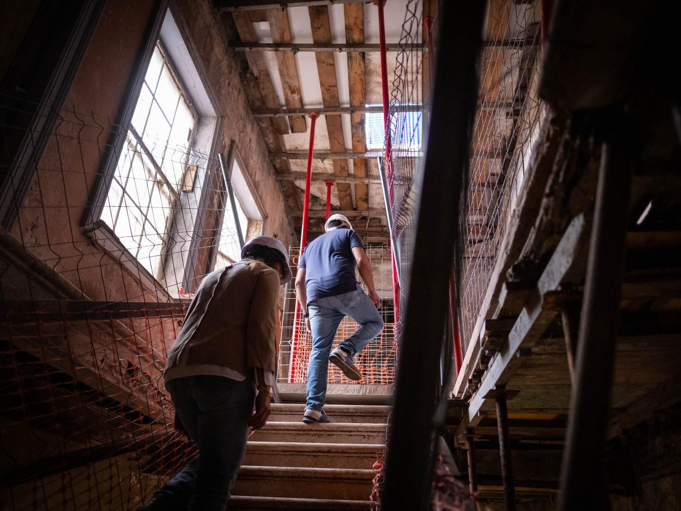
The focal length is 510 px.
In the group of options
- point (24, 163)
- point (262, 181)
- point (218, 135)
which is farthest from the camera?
point (262, 181)

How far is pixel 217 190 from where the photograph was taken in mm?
5235

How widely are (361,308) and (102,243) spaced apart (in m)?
1.79

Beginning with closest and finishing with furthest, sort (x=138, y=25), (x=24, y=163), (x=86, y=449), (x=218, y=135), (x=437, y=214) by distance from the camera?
(x=437, y=214) < (x=86, y=449) < (x=24, y=163) < (x=138, y=25) < (x=218, y=135)

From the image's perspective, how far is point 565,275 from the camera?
122cm

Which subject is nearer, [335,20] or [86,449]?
[86,449]

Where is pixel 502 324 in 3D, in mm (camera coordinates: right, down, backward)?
(590, 251, -1868)

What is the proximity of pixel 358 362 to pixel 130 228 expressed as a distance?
4.75 metres

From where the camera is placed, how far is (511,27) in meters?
5.84

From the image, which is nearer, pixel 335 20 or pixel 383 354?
pixel 335 20

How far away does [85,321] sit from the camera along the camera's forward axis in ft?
7.36

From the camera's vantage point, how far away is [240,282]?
2.16 metres

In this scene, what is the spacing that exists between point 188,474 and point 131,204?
8.82 ft

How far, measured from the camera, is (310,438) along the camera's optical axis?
10.4 feet

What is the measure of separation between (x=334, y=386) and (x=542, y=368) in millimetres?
2321

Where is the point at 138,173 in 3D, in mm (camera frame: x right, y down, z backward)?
(-1643, -668, -4148)

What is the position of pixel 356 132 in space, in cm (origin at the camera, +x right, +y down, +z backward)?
(24, -183, -762)

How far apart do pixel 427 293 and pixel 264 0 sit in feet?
19.3

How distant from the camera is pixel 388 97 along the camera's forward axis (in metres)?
5.26

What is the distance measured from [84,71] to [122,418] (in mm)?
2104

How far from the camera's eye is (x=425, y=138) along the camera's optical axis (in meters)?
0.61

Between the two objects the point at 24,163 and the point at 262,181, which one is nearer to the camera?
the point at 24,163

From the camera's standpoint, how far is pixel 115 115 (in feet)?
11.7
